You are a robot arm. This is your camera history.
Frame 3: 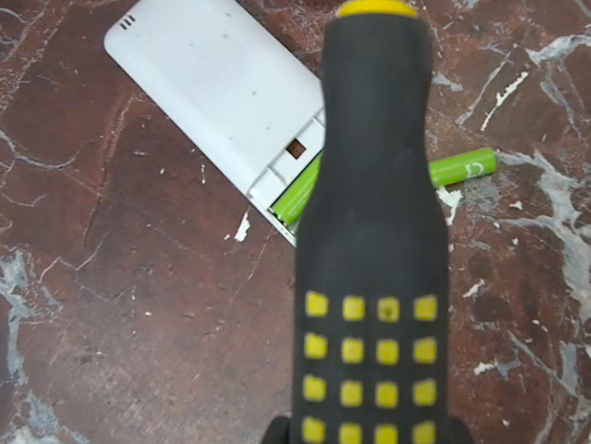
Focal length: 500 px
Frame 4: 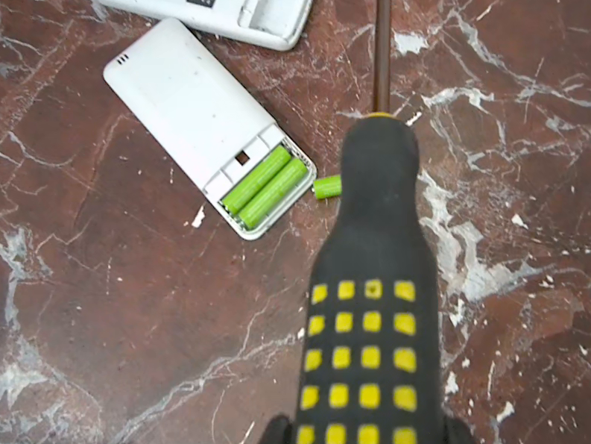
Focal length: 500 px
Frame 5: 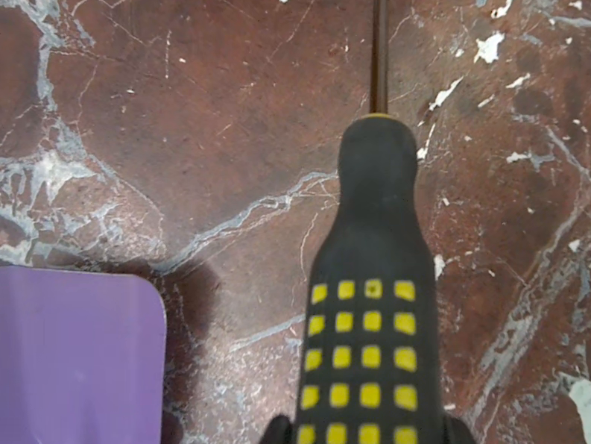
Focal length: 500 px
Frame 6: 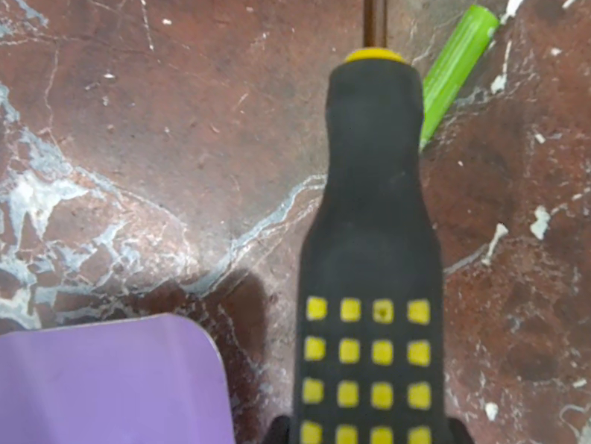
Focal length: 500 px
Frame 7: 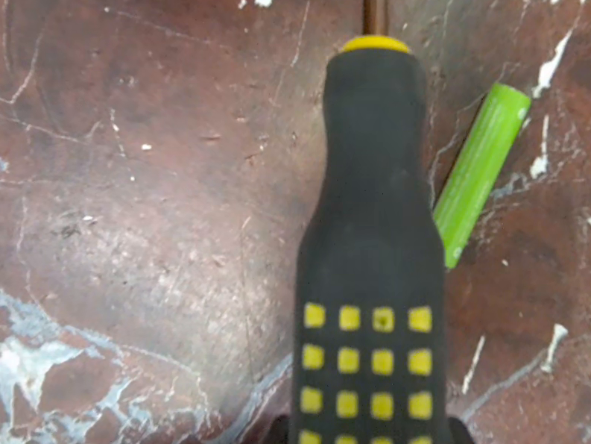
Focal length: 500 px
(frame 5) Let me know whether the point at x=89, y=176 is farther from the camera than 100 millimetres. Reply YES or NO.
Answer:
YES
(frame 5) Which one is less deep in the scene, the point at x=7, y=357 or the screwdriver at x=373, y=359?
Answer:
The screwdriver at x=373, y=359
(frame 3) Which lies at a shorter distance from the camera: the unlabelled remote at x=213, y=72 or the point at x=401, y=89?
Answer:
The point at x=401, y=89
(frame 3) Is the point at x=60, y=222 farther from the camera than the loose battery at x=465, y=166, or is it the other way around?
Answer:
The point at x=60, y=222
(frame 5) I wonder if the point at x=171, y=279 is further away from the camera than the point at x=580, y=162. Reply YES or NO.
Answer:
YES
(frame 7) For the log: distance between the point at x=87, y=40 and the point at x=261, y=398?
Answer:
~98 millimetres
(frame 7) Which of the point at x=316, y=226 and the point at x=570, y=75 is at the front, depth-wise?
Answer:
The point at x=316, y=226
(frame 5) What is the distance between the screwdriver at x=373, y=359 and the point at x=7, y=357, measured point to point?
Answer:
~170 millimetres
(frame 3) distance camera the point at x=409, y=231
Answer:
~68 millimetres
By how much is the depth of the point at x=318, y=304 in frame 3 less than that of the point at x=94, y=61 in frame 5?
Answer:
139 millimetres
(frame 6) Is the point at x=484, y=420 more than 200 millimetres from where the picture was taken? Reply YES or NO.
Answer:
NO
